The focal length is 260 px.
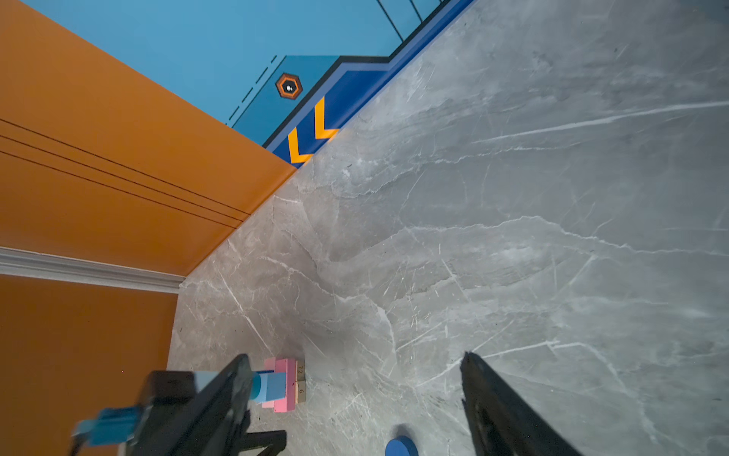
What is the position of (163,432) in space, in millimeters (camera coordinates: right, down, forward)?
(-47, 48, 62)

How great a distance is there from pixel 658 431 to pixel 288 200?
1.778 feet

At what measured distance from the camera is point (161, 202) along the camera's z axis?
23.52 inches

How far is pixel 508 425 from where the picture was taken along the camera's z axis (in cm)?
6.6

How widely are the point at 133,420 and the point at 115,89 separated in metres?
0.47

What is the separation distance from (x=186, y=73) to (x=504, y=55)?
461 millimetres

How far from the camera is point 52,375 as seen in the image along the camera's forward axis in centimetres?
58.2

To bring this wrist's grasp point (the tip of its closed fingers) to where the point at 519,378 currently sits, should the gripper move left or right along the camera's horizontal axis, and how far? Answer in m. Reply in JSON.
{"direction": "right", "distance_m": 0.142}

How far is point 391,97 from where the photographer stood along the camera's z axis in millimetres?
433

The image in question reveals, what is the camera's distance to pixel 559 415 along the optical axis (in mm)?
198

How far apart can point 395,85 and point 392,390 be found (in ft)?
1.39

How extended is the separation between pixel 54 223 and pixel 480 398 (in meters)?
0.87

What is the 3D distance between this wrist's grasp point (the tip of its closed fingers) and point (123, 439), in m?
0.14

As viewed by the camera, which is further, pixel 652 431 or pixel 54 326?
pixel 54 326

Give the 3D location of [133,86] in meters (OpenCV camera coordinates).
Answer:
(-0.351, -0.198, 0.402)

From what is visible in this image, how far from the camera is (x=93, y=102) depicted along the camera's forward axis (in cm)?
40.7

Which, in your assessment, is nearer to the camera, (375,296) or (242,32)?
(375,296)

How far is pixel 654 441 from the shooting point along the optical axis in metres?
0.17

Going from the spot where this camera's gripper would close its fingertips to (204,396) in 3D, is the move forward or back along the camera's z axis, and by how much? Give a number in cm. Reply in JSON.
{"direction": "back", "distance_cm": 2.2}

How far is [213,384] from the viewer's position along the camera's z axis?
7.7cm

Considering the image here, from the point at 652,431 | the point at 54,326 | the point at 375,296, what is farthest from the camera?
the point at 54,326

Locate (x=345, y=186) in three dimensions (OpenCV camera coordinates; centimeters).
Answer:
(-1.9, -5.6, 44.3)

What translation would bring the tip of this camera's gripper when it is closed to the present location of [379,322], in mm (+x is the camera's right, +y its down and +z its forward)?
(30, 69, 229)

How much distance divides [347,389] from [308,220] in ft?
0.88

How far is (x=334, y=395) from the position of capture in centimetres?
33.3

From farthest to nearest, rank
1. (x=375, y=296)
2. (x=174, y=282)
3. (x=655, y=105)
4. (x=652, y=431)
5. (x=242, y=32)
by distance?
(x=174, y=282) > (x=242, y=32) > (x=375, y=296) > (x=655, y=105) > (x=652, y=431)

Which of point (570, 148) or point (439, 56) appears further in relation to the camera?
point (439, 56)
